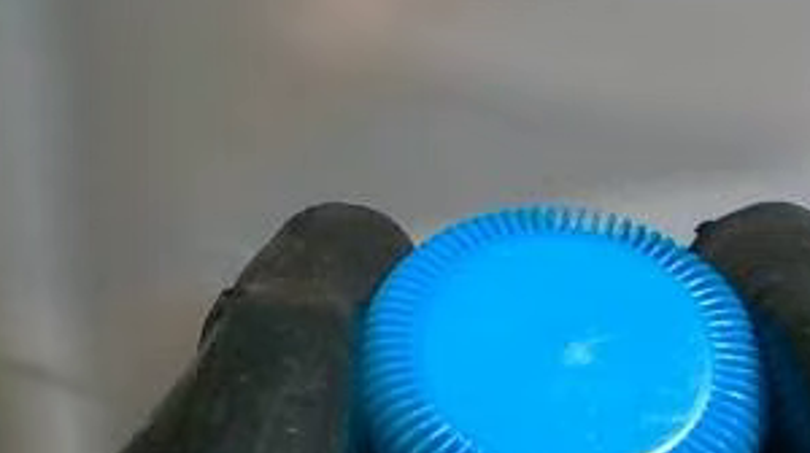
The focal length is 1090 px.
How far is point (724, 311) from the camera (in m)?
0.08
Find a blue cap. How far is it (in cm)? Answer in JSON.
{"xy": [560, 403], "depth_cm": 7.2}
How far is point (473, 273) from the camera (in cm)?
7.9
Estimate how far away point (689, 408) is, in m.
0.07
